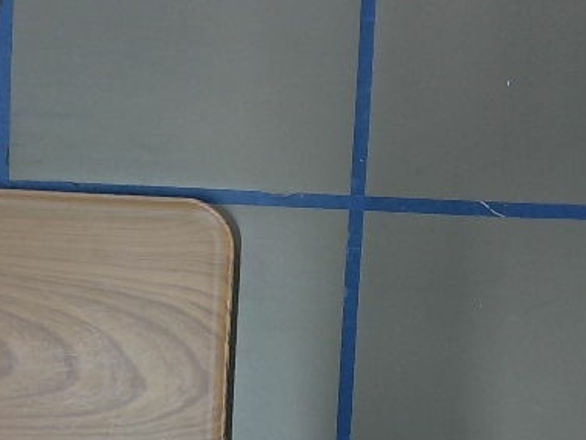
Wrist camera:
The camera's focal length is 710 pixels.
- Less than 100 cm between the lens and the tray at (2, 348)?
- Yes
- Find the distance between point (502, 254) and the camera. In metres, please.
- 0.493 m
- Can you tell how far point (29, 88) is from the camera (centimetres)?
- 48.8 cm
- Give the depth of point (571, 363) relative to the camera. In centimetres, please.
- 49.3 cm
